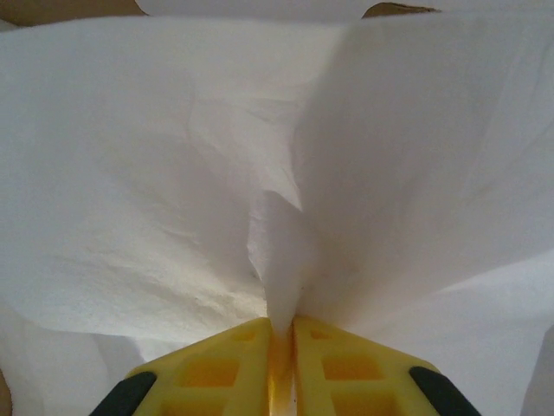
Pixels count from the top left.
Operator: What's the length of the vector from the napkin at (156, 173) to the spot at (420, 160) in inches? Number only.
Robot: 4.5
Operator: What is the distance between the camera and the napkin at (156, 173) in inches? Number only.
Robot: 5.6
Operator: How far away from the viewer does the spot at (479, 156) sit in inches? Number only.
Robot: 5.9
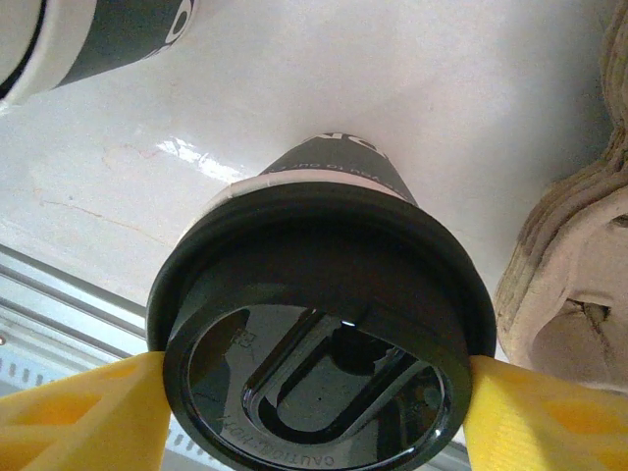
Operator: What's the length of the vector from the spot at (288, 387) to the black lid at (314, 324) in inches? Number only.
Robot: 0.8
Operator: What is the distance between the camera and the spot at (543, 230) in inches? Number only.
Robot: 5.7
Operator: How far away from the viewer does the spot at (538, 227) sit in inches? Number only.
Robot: 5.9
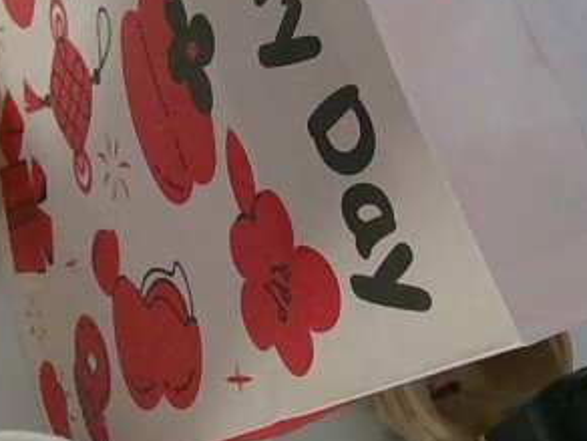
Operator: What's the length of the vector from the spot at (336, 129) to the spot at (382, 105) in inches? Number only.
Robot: 0.5
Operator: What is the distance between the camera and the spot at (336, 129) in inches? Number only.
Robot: 5.7
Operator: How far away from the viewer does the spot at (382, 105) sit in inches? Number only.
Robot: 5.3
